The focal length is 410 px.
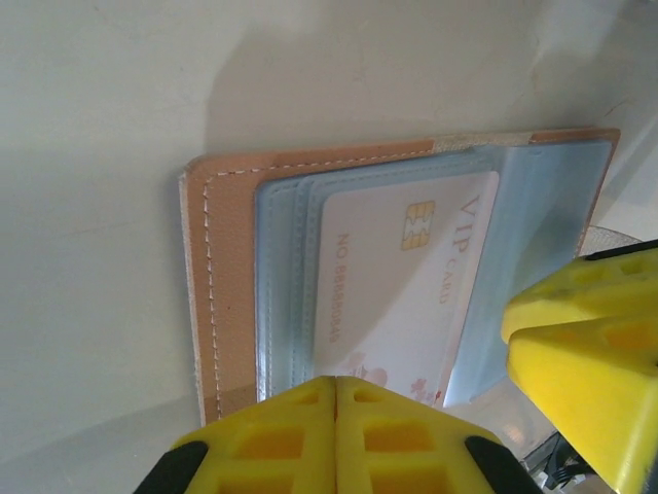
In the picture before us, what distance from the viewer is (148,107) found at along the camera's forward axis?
0.204 ft

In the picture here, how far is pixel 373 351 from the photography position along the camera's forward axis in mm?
107

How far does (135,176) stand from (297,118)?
31 millimetres

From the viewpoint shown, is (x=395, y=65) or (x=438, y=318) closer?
(x=395, y=65)

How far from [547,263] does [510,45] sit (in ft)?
0.265

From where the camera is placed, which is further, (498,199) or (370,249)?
(498,199)

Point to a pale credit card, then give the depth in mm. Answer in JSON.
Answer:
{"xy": [396, 278], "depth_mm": 100}

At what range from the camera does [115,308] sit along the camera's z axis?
72 mm

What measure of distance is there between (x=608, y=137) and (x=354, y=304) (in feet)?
0.408

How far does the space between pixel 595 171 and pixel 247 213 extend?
0.433ft

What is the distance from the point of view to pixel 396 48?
8.4cm

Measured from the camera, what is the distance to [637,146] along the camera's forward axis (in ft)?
0.579

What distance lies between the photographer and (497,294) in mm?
133

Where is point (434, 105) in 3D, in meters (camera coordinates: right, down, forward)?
(0.025, -0.034, 0.096)

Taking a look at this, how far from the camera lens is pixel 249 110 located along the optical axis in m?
0.071

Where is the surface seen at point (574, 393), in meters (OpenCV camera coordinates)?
(0.060, 0.036, 0.097)

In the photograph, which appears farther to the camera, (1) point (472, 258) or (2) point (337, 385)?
(1) point (472, 258)

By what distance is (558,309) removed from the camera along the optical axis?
0.407 ft
